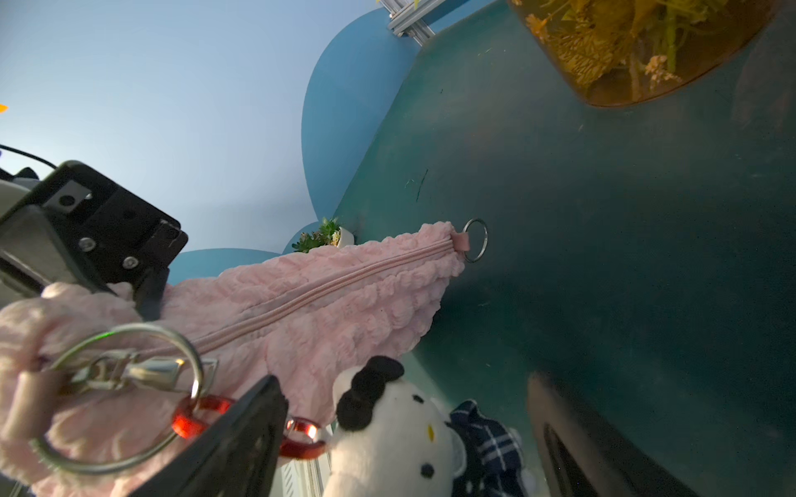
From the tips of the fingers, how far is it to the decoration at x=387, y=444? 0.041 m
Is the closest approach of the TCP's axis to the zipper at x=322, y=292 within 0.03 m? Nope
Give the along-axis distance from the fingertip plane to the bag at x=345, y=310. 0.087 m
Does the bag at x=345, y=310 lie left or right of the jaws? Left
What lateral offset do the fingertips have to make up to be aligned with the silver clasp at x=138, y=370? 0.109 m to the left
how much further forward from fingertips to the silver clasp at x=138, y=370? 0.014 m
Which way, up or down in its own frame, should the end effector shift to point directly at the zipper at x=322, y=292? Down
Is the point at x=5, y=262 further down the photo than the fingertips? Nope
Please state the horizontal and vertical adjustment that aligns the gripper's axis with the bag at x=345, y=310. 0.042 m to the left, 0.042 m down
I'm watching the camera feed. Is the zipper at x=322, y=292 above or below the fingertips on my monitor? Above
